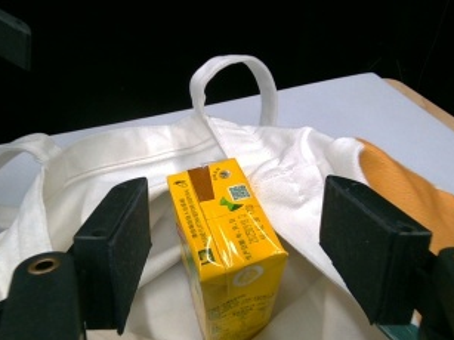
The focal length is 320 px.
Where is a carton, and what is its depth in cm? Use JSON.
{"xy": [227, 256], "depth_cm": 13.6}
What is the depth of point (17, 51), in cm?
18.0
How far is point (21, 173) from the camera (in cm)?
32.6
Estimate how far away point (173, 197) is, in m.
0.161
